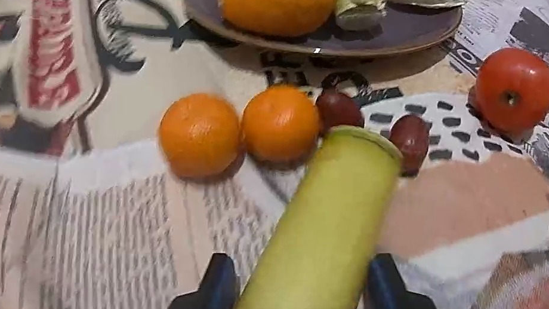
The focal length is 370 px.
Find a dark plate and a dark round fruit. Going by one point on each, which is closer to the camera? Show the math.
Dark plate: pixel (407, 29), depth ≈ 21.8 cm
Dark round fruit: pixel (410, 132), depth ≈ 16.1 cm
Compare the depths: 16.1 < 21.8
Closer to the camera: dark round fruit
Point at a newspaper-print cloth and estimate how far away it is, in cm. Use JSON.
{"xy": [19, 210], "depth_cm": 12.9}
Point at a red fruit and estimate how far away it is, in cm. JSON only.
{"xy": [513, 80], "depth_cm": 16.0}
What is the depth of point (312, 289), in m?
0.105
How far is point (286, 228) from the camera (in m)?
0.121
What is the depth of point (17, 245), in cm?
11.8
